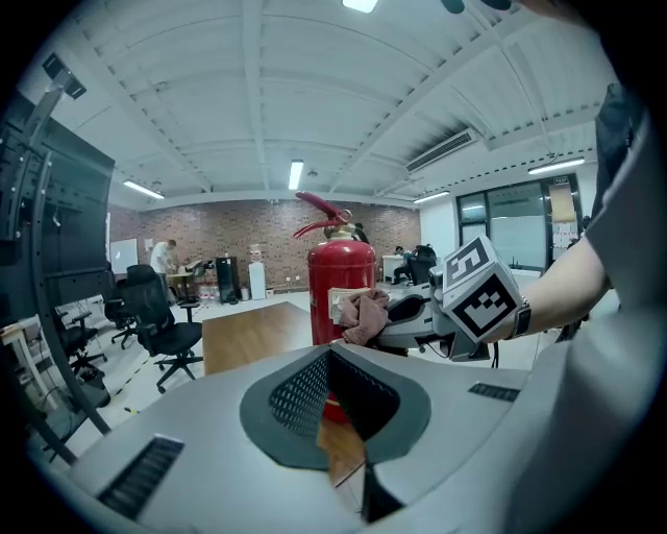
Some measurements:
When the surface at x=211, y=367 and the surface at x=200, y=274 are compared by camera distance, the farther is the surface at x=200, y=274.
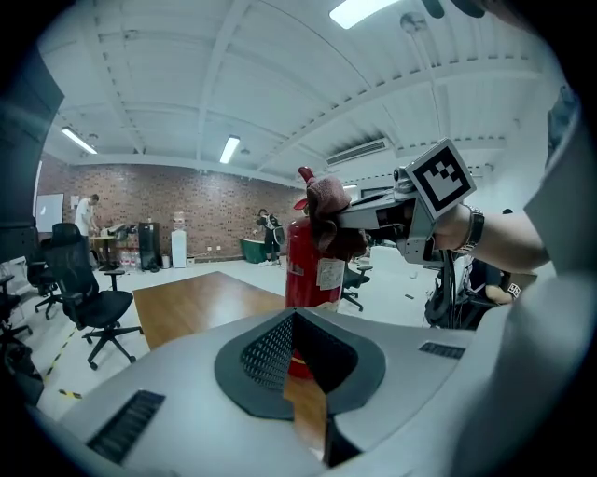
When the surface at x=370, y=127 and the surface at x=273, y=259 are compared by camera distance, the farther is the surface at x=273, y=259.
